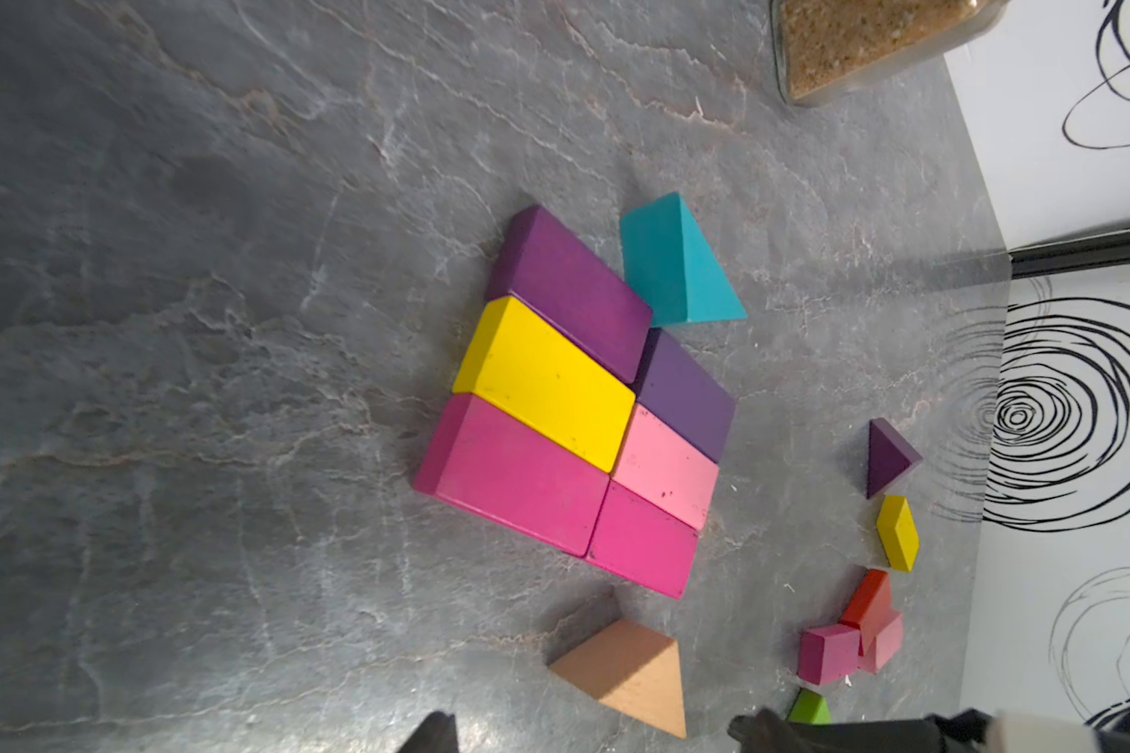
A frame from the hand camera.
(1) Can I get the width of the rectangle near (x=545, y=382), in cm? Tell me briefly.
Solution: A grasp on the rectangle near (x=545, y=382) requires a jaw opening of about 3.0 cm.
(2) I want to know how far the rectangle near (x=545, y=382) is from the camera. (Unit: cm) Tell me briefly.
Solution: The range from the camera to the rectangle near (x=545, y=382) is 15.7 cm.
